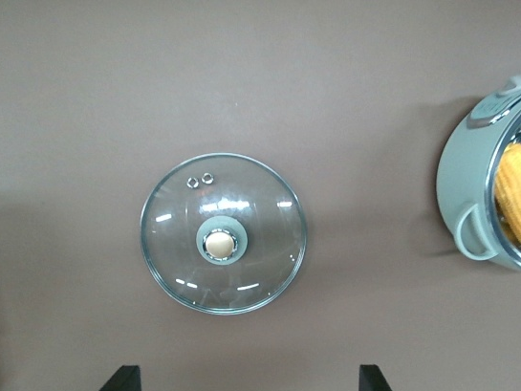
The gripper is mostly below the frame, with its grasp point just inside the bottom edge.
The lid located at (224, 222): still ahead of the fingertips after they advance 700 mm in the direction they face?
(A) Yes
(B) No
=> (B)
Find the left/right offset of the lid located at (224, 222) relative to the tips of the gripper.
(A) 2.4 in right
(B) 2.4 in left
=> (B)
